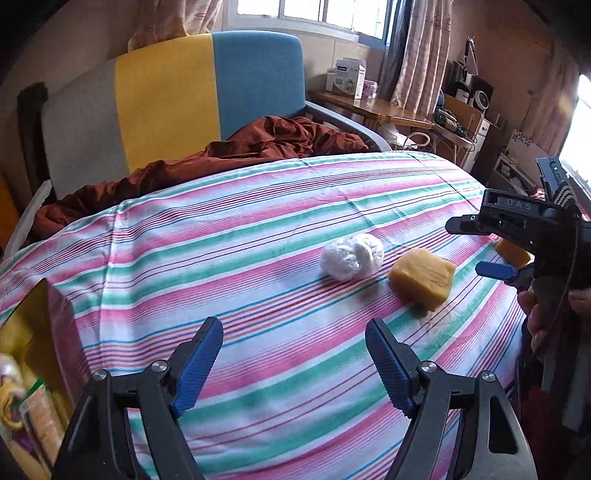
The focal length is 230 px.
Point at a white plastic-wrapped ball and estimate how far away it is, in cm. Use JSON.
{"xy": [351, 256], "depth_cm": 22.1}
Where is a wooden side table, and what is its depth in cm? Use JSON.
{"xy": [373, 107], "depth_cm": 85.2}
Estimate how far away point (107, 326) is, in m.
0.17
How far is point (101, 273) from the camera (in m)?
0.20
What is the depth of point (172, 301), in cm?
19.9
